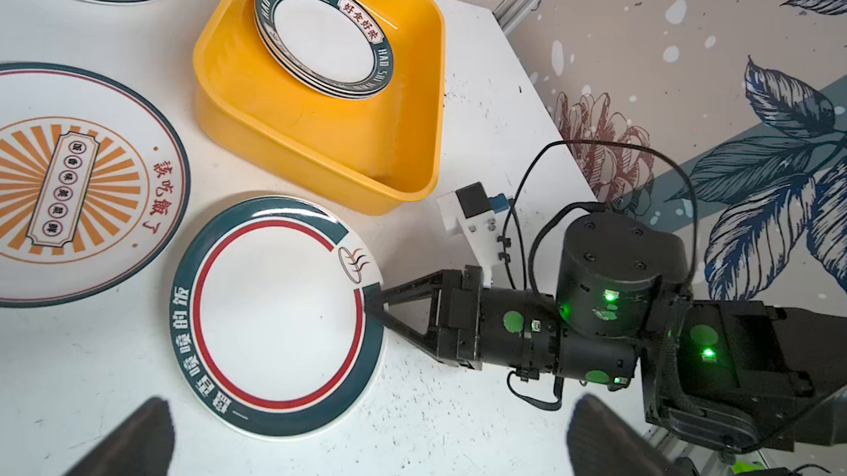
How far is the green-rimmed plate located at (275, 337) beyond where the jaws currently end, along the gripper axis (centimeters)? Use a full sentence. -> The fingertips would come level with the green-rimmed plate located at (275, 337) after a forward move of 18.3cm.
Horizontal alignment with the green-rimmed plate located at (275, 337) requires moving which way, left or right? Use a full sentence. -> To bring the tool in line with the green-rimmed plate located at (275, 337), nudge it left.
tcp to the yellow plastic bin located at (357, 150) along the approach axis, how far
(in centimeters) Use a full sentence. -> Looking down the gripper's axis, the fingertips are behind the yellow plastic bin by 37.6cm.
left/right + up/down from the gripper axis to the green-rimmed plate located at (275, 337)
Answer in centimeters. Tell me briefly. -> Move 7.2cm left and 16.7cm down.
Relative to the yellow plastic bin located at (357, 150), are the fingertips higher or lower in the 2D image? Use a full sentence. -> In the 2D image, the fingertips appear lower than the yellow plastic bin located at (357, 150).
